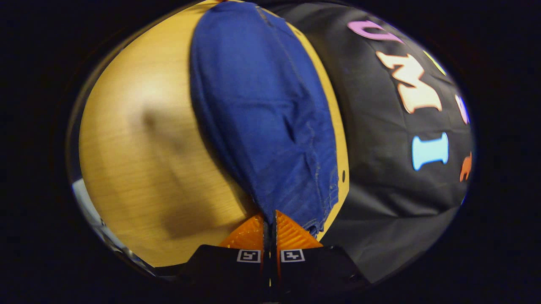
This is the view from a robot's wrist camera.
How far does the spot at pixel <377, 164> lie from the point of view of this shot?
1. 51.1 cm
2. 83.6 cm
1
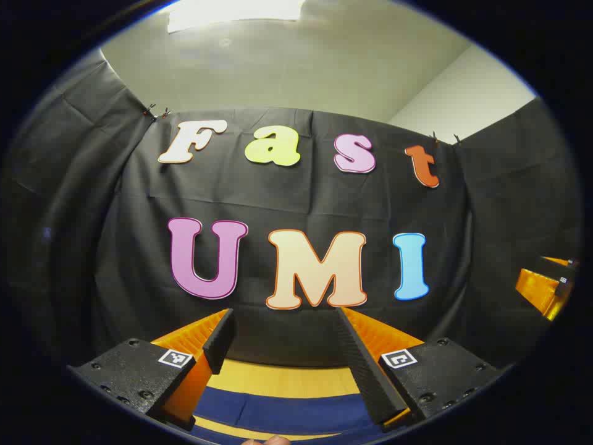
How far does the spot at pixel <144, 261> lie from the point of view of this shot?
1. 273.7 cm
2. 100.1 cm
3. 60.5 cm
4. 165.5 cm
3
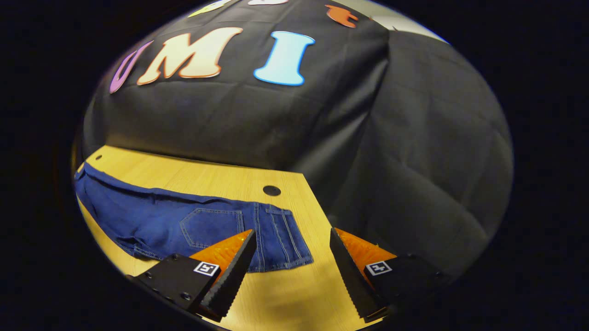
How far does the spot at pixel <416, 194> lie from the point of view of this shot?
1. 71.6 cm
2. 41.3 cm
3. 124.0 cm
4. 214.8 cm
2
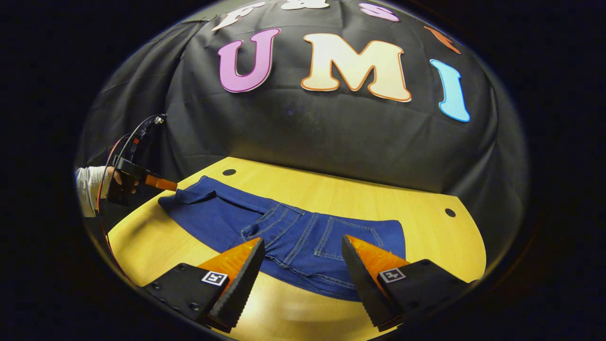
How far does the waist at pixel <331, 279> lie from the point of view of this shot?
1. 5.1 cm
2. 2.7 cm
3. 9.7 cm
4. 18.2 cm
4
